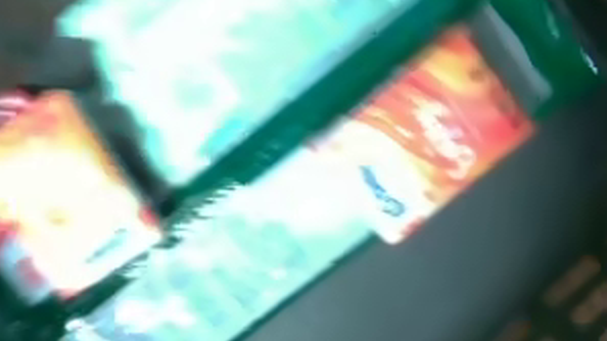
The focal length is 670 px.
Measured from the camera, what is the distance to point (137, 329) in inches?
11.79

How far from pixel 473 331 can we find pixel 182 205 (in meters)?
0.143

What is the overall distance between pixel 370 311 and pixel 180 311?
8.7 cm

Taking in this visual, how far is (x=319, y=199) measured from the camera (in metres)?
0.293

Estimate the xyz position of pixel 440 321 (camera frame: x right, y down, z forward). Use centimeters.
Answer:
(6.1, 6.9, 30.6)

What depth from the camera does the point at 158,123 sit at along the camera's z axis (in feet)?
0.926

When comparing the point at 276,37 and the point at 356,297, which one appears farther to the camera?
the point at 356,297

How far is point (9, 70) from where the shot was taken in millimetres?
249

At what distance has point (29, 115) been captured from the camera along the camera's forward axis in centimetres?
26.4

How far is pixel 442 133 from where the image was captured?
287mm

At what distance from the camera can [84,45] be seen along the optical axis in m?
0.276

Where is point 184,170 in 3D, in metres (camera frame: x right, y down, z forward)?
(-0.052, 0.000, 0.287)

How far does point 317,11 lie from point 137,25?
74 millimetres

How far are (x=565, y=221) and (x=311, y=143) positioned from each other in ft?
0.383

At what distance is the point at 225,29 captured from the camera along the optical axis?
0.277 meters

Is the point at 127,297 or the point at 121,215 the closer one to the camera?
the point at 121,215

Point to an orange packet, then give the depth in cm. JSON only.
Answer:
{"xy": [50, 188], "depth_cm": 26.6}

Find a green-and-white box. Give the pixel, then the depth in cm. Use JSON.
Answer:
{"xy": [242, 13], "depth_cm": 27.7}
